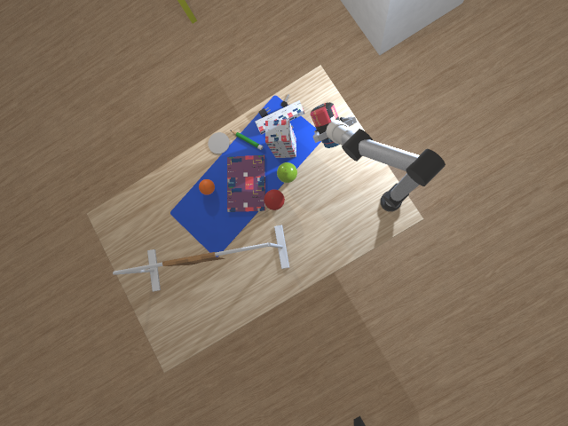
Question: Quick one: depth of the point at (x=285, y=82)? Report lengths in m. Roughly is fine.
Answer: 2.3m.

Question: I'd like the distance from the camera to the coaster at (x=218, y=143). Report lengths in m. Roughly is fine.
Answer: 1.5m.

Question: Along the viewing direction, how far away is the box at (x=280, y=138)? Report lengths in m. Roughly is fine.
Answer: 1.2m.

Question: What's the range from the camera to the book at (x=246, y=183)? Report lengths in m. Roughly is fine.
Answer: 1.5m.

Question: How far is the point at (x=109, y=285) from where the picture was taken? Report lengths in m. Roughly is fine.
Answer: 2.3m.

